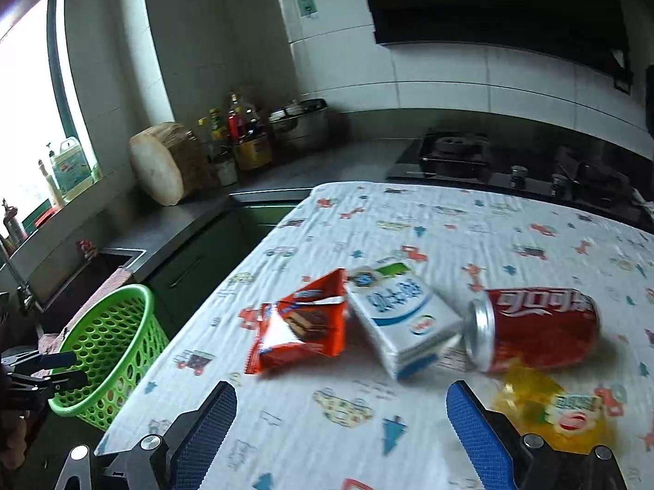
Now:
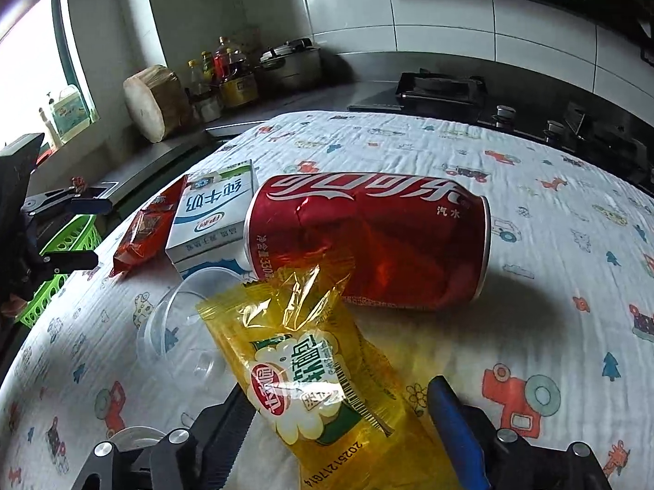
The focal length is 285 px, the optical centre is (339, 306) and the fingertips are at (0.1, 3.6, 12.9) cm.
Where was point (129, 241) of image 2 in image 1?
[294, 339]
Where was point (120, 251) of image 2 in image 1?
[282, 349]
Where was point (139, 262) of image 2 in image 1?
[303, 358]
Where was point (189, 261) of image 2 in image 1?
[411, 360]
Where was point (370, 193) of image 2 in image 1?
[556, 309]
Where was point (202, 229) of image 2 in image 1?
[422, 332]
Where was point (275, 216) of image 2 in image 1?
[513, 329]
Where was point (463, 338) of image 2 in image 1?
[579, 374]
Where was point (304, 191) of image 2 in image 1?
[523, 309]
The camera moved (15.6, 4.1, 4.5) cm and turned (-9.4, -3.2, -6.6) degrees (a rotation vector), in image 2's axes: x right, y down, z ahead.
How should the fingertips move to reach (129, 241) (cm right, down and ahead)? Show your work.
Match in image 1: (294, 339)
Lens distortion: too large to triangulate
Depth ≈ 18.5 cm
Right of the camera ≈ -17.4 cm
Down from the camera ≈ -5.4 cm
From the fingertips = (right, down, depth) - fingertips = (-17.4, -5.4, 18.5) - (0.1, 3.6, 12.9) = (-17.5, -9.0, 5.6) cm
Would closing now pinch that exact spot? no
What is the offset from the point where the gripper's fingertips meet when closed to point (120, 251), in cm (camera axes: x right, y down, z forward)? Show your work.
Match in image 1: (282, 349)
Lens distortion: too large to triangulate
Depth ≈ 19.3 cm
Right of the camera ≈ -19.4 cm
Down from the camera ≈ -4.9 cm
From the fingertips = (right, down, depth) - fingertips = (-19.4, -4.9, 19.3) - (0.1, 3.6, 12.9) = (-19.5, -8.5, 6.4) cm
Would closing now pinch that exact spot? no
